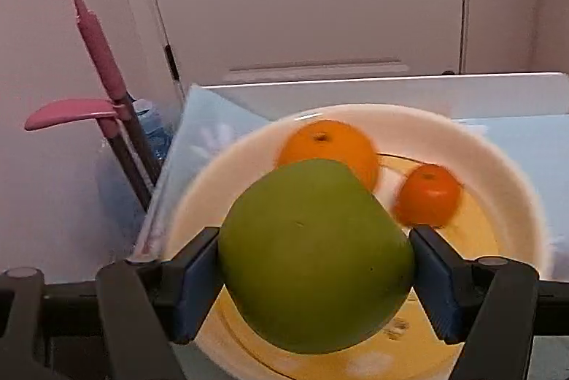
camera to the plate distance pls 30 cm
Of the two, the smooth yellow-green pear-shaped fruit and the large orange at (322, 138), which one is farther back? The large orange
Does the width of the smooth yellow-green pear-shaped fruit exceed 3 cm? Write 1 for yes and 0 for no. 1
